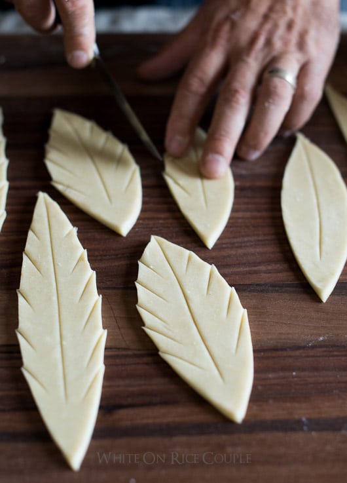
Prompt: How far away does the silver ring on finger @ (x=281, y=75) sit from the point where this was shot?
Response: 0.499 m

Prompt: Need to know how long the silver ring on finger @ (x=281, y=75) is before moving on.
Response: 0.021 m

